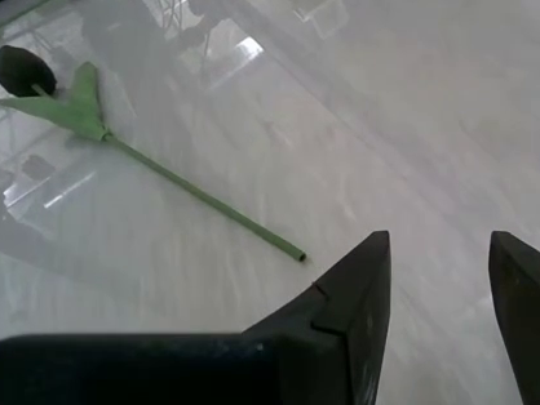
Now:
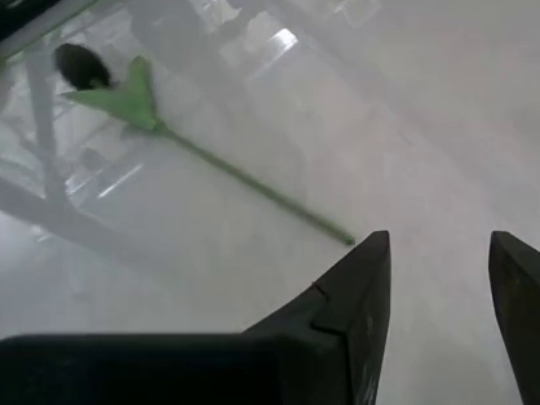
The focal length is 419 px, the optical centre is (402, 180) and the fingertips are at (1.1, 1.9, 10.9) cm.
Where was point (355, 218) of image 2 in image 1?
[313, 232]
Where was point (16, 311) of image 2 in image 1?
out of view
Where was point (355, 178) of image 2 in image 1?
[314, 191]
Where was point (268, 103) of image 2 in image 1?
[228, 113]
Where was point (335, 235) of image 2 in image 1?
[288, 251]
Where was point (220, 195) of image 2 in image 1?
[171, 208]
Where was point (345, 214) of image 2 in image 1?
[302, 228]
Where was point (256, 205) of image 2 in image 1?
[207, 220]
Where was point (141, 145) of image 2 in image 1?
[88, 155]
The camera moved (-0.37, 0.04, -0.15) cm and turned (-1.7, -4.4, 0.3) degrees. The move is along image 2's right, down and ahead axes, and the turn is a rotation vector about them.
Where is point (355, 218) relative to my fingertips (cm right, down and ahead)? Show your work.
Same point in image 1: (313, 232)
Lens distortion: small
With the camera's turn undone = (313, 232) rotated by (1.7, 4.4, -0.3) degrees = (347, 219)
Disparity in x = 347 - 355 = -8 px, too small to triangulate
Depth: about 18.8 cm
Right of the camera = (x - centre x) * depth / focal length = (355 - 402) * 18.8 / 419 = -2.1 cm
Down from the camera = (y - centre y) * depth / focal length = (218 - 180) * 18.8 / 419 = 1.7 cm
From the fingertips = (right, down, depth) - fingertips = (-2.1, 1.7, 18.8) - (1.1, 1.9, 10.9) = (-3.2, -0.2, 7.9) cm
Between the fingers? no
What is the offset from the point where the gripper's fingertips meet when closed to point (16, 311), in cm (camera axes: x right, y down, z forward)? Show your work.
Same point in image 1: out of view, so can't triangulate
Depth: about 23.2 cm
Right of the camera: about -21.7 cm
Down from the camera: about 7.4 cm
From the fingertips = (right, down, depth) - fingertips = (-21.7, 7.4, 23.2) - (1.1, 1.9, 10.9) = (-22.8, 5.5, 12.3) cm
Between the fingers? no
